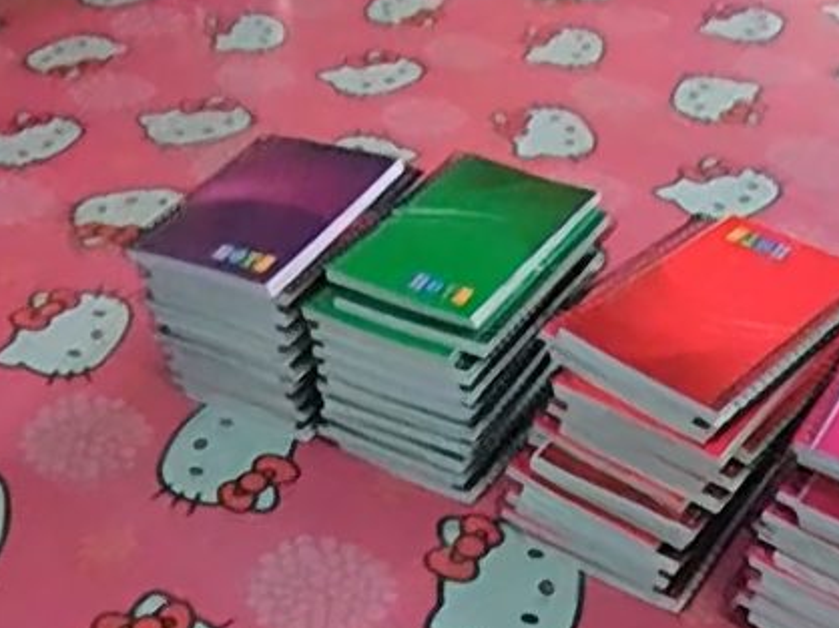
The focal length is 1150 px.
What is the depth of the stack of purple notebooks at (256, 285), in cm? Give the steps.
Opposite edges: (305, 138), (199, 402)
True size ≈ 15.2 cm
Apparent size = √((305 − 199)² + (402 − 138)²) = 284 px
Distance = focal length × true size ÷ apparent size = 1150 × 15.2 ÷ 284 = 61.5 cm
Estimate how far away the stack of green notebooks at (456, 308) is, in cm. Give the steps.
Opposite edges: (508, 166), (373, 464)
True size ≈ 16.6 cm
Apparent size = √((508 − 373)² + (464 − 166)²) = 327 px
Distance = focal length × true size ÷ apparent size = 1150 × 16.6 ÷ 327 = 58.4 cm
